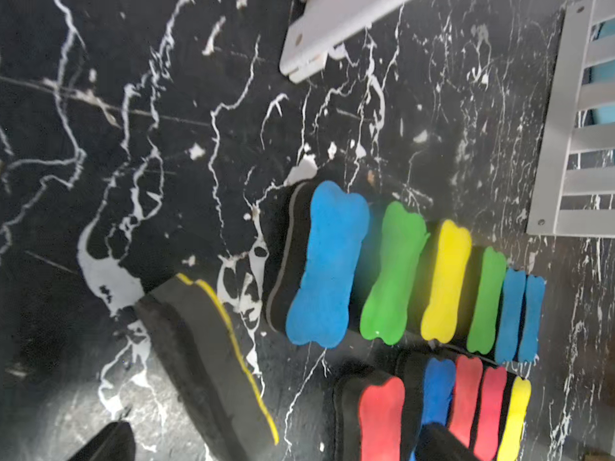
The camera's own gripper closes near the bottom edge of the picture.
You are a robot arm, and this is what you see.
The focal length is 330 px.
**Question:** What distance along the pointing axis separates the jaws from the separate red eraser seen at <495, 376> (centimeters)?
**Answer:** about 12.4 cm

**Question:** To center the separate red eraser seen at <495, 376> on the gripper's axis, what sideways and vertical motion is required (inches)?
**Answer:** right by 6.6 in, down by 4.1 in

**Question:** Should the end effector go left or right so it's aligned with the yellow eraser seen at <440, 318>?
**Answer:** right

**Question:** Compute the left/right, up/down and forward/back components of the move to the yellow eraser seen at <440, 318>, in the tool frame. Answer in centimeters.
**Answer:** right by 10.3 cm, down by 4.1 cm, forward by 10.7 cm

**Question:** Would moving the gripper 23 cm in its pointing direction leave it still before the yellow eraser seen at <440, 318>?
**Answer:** no

